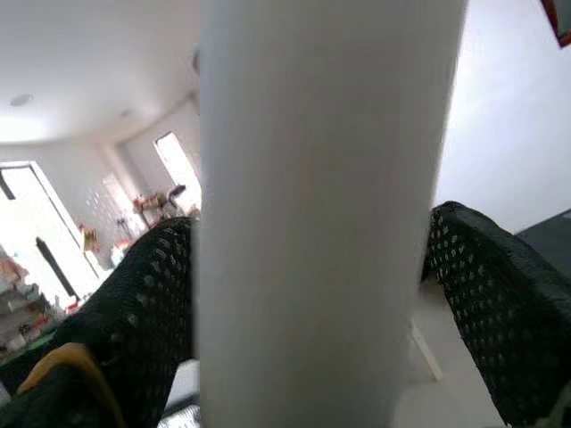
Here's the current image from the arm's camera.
From the viewpoint of this photo, point (123,374) is 2.4 inches away.
The distance from the camera to point (277,73) is 1.6 inches.
Comparing point (488,283) and point (305,113), the smaller distance from the camera belongs to point (305,113).
The distance from the camera to point (481,322) is 2.7 inches.
The 3D distance between point (305,113) and point (508,399) comes to 2.3 inches.
In camera coordinates, point (501,317) has a depth of 2.5 inches.
Relative to the camera, point (508,399) sits at a depth of 2.4 inches.
